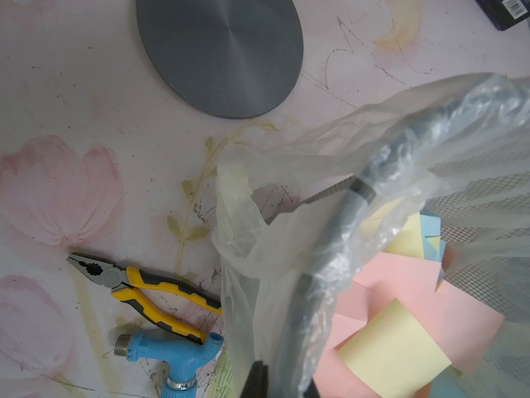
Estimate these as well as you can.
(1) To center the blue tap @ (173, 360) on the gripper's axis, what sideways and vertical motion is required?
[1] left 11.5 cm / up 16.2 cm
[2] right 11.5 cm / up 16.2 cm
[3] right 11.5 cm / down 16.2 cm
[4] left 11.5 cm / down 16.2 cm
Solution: [4]
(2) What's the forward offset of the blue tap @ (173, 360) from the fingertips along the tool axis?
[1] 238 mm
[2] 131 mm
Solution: [2]
